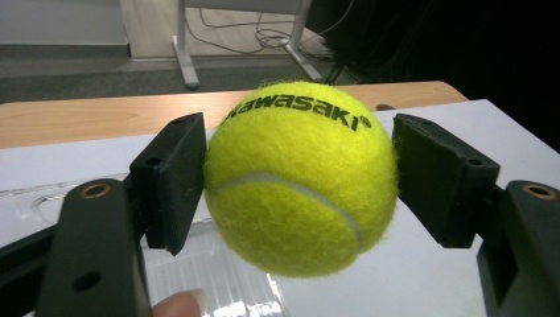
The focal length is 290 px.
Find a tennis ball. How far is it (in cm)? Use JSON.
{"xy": [300, 164], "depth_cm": 6.6}
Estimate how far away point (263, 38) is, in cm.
217.4
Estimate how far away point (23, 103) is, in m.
0.336
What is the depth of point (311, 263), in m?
0.074
